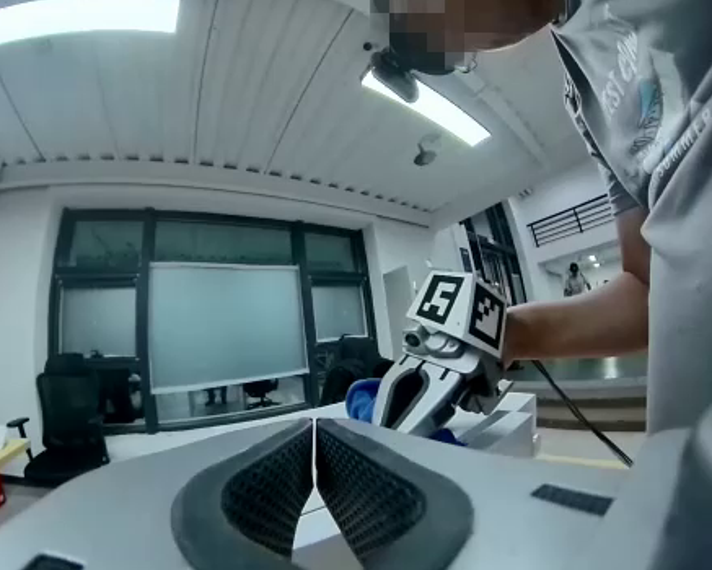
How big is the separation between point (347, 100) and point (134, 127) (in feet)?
5.72

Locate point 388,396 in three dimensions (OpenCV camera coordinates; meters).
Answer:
(0.038, 0.120, 0.253)

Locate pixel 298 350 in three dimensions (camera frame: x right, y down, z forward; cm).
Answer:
(-62.8, 74.4, 264.4)

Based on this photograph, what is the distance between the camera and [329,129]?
2.01 m

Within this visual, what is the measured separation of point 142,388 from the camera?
157.1cm

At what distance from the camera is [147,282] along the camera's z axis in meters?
1.83

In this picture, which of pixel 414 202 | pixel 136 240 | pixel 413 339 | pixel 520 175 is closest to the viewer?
pixel 413 339

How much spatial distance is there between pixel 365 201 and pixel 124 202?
2.79 m

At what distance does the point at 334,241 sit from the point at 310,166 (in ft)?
3.60

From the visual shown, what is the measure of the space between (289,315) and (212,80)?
229.2cm

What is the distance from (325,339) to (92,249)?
273.7 cm

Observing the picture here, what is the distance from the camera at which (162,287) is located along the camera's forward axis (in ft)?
6.40

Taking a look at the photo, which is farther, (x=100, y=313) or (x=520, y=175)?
(x=520, y=175)

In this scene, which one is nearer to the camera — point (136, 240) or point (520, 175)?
point (136, 240)

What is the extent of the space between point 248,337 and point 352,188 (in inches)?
85.50

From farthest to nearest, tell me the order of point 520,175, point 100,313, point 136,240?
1. point 520,175
2. point 136,240
3. point 100,313

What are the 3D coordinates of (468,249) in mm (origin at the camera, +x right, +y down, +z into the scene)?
(2093, -653, 4498)

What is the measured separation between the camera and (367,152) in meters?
2.39

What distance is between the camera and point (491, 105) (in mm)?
1628

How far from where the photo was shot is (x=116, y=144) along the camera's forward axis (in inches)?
53.52

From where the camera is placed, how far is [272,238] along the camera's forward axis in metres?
2.84

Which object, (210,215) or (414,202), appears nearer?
(210,215)

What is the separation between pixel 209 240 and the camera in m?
2.39
